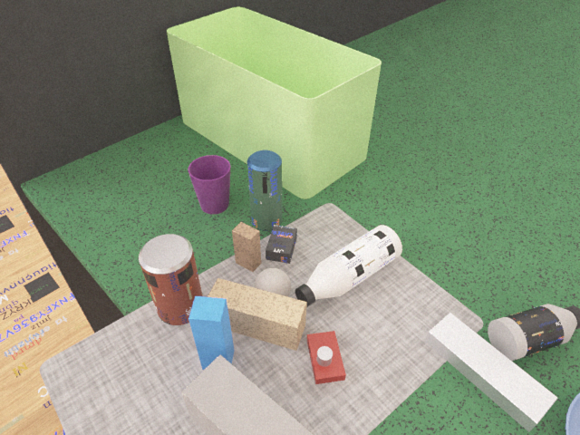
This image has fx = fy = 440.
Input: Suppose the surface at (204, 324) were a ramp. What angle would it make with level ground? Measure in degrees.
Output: About 90°
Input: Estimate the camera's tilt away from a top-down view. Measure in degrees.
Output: About 46°
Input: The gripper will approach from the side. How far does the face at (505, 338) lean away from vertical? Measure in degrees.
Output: About 0°
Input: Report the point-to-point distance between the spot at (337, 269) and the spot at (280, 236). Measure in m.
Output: About 0.128 m
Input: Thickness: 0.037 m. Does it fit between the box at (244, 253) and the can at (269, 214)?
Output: Yes
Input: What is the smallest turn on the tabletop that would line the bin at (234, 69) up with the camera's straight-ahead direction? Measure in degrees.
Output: About 46°
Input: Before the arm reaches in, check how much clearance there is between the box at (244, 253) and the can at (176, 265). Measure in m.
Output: About 0.076 m
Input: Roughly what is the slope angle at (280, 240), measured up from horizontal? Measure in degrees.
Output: About 0°
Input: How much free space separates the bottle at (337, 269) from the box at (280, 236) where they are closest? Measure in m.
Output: About 0.050 m
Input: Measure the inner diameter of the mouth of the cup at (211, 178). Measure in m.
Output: About 0.065 m
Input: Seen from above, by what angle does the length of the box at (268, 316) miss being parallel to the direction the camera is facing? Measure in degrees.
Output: About 73°
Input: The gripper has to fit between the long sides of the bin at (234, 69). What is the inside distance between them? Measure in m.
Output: About 0.188 m
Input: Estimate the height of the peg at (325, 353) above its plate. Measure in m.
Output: About 0.017 m
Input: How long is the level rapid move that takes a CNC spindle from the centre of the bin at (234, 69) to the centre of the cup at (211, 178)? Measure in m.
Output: About 0.233 m
